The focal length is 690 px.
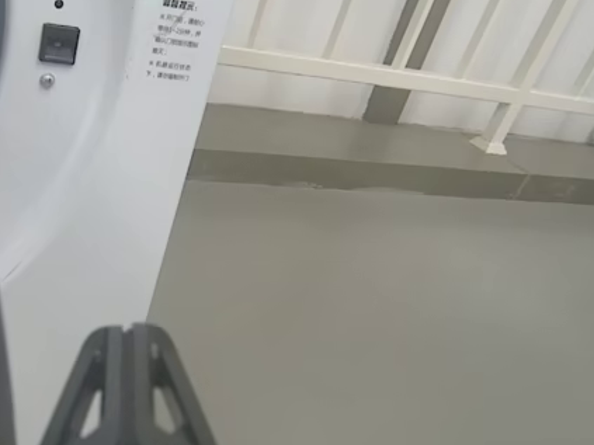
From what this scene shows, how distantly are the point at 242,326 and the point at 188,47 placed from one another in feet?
2.02

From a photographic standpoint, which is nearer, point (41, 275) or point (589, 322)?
point (41, 275)

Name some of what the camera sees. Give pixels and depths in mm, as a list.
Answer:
- white railing [559,96]: 1725 mm

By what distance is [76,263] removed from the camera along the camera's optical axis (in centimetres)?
41.6

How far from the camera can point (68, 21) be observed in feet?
1.14

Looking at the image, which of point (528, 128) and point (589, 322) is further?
point (528, 128)

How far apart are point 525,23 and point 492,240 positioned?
0.50m

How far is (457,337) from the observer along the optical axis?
1.09m

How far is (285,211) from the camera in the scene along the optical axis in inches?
50.02

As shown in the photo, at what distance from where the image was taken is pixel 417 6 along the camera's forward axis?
1.50 metres

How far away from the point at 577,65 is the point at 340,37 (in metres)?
0.61

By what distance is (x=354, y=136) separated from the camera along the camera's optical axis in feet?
5.10

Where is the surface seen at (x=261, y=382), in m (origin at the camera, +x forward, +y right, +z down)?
(0.860, -0.043, 0.201)

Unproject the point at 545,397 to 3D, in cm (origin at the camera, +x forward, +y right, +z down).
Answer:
(103.3, 32.9, 24.3)

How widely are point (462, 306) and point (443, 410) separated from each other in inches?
10.83

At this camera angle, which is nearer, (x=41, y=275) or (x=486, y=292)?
(x=41, y=275)

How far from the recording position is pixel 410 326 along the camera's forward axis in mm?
1079

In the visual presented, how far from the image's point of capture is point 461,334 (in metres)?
1.10
